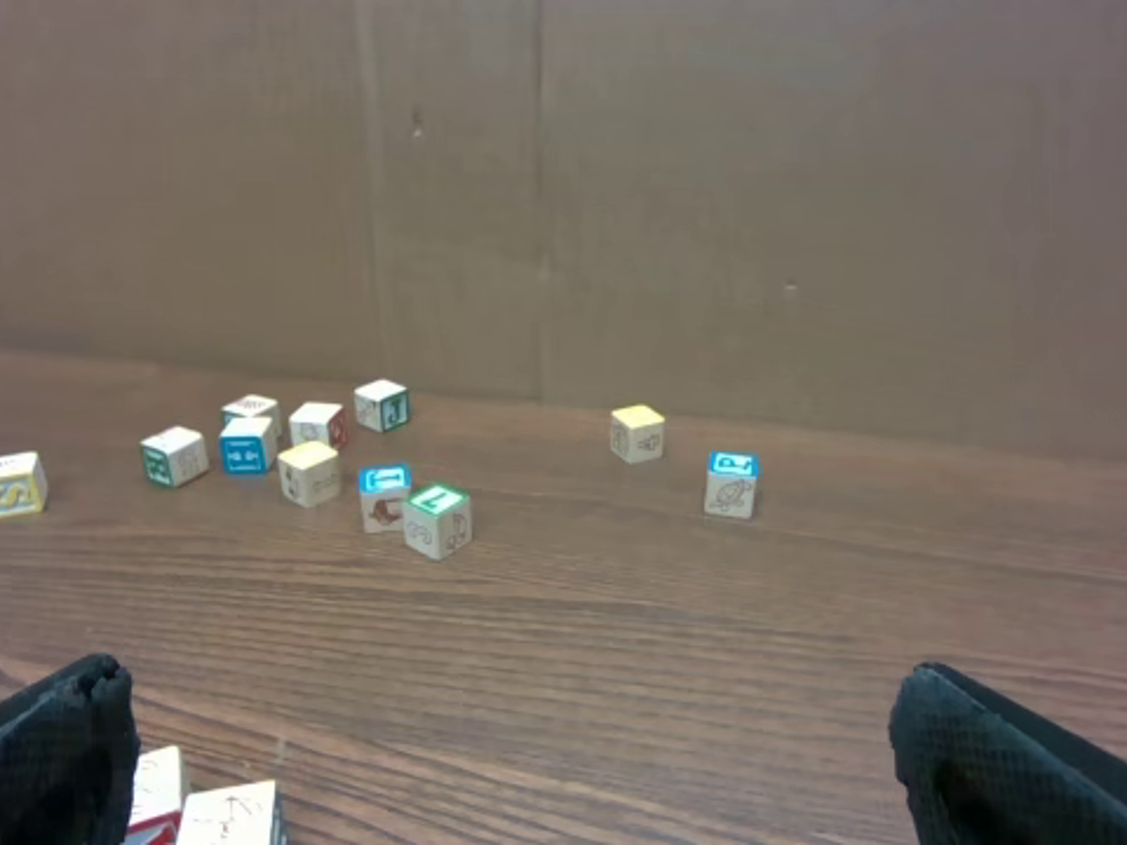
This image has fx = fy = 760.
- Suppose the cream cube at pixel (12, 480) stays put and the white cube at pixel (435, 515) is blown toward it. Would the white cube at pixel (435, 515) drift to the right in the photo?
(A) yes
(B) no
- B
- An arm moving in from the image's left side grabs the first object it reaches horizontally. Which is it, the cream cube at pixel (12, 480) or the white cube at pixel (435, 515)?
(A) the cream cube
(B) the white cube
- A
